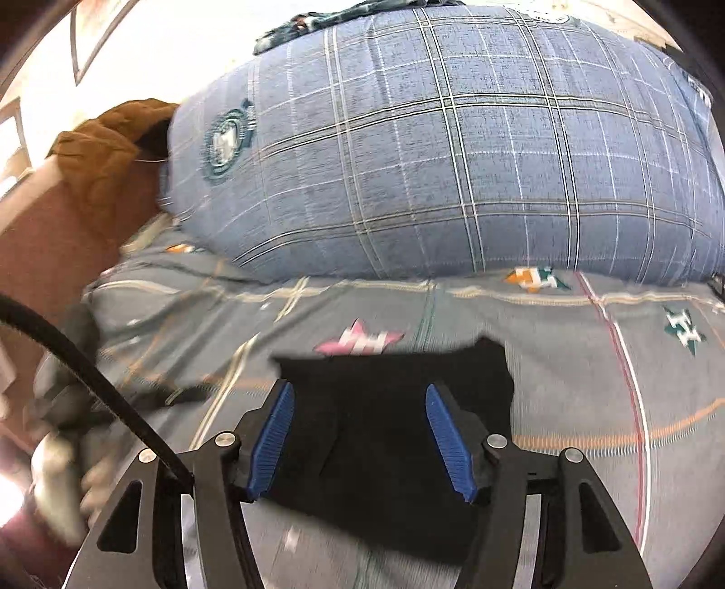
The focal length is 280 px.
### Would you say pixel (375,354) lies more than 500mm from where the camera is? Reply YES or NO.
NO.

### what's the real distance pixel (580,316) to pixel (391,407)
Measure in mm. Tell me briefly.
approx 250mm

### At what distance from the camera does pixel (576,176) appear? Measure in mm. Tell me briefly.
Somewhere near 258mm.

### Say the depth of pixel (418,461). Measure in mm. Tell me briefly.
Looks like 186mm.

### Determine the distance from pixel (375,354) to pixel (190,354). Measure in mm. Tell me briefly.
301mm

